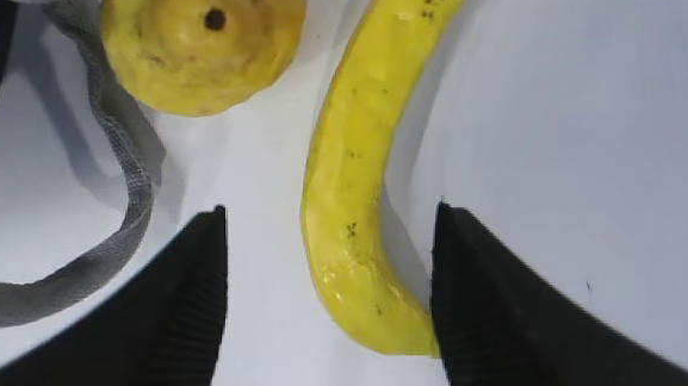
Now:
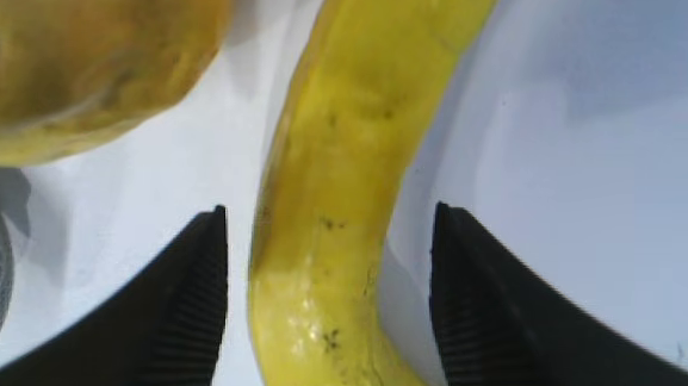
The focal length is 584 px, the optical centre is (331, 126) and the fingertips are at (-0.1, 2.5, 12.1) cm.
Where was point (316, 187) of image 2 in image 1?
[345, 131]
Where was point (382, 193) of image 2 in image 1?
[382, 139]
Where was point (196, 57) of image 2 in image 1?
[284, 56]
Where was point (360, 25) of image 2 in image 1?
[370, 41]
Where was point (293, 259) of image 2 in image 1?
[331, 176]
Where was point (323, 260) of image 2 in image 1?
[348, 177]
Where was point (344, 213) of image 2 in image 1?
[360, 148]
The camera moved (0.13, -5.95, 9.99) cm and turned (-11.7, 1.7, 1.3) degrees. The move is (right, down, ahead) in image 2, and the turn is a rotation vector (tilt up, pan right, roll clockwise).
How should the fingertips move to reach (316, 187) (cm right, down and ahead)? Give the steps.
Match in image 1: (345, 131)
Lens distortion: small
Corrected for the turn = (345, 131) rotated by (11.7, -1.7, -1.3) degrees = (326, 10)
Parallax in y = 10 − 187 = -177 px
Pixels from centre = 10 − 126 = -116 px
Depth = (focal length × move down − pixels from centre × move ahead) / parallax = (584 × (-5.95) − (-116) × 9.99) / (-177) = (-3474.8 − (-1158.84)) / (-177) = -2315.96 / (-177) = 13.1 cm
Right of the camera = (x − centre x) × depth / focal length = (316 − 331) × 13.1 / 584 = -0.3 cm
Down from the camera = (y − centre y) × depth / focal length = (187 − 126) × 13.1 / 584 = 1.4 cm
Offset = (right, down, depth) − fingertips = (-0.3, 1.4, 13.1) − (-0.1, 2.5, 12.1) = (-0.2, -1.1, 1.0) cm
Between the fingers? maybe
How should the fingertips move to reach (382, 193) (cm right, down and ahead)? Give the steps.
Match in image 1: (382, 139)
Lens distortion: small
Corrected for the turn = (382, 139) rotated by (11.7, -1.7, -1.3) degrees = (364, 18)
Parallax in y = 18 − 193 = -175 px
Pixels from centre = 18 − 126 = -108 px
Depth = (focal length × move down − pixels from centre × move ahead) / parallax = (584 × (-5.95) − (-108) × 9.99) / (-175) = (-3474.8 − (-1078.92)) / (-175) = -2395.88 / (-175) = 13.7 cm
Right of the camera = (x − centre x) × depth / focal length = (382 − 331) × 13.7 / 584 = 1.2 cm
Down from the camera = (y − centre y) × depth / focal length = (193 − 126) × 13.7 / 584 = 1.6 cm
Offset = (right, down, depth) − fingertips = (1.2, 1.6, 13.7) − (-0.1, 2.5, 12.1) = (1.3, -0.9, 1.6) cm
Between the fingers? no
